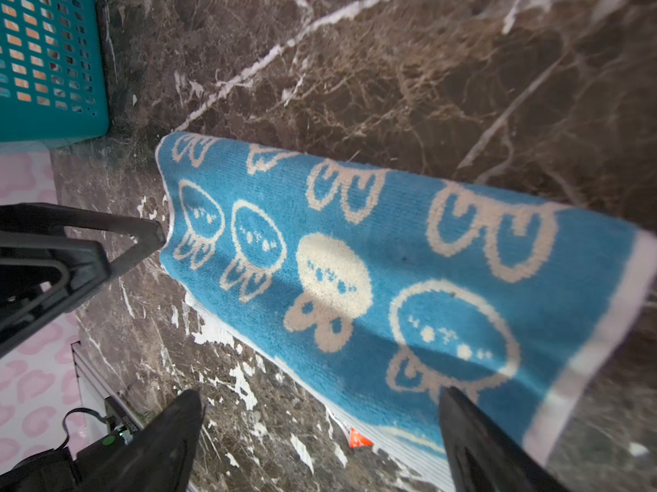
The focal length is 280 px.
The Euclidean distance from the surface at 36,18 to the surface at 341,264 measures 354 mm.
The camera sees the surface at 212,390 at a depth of 271 mm.
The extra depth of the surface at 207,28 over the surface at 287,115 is 29 mm.
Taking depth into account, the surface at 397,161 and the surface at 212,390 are 266 mm apart.
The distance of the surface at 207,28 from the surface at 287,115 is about 100 mm.
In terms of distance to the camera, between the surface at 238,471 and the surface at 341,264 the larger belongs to the surface at 238,471.
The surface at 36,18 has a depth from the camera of 242 mm.
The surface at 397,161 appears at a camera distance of 135 mm.
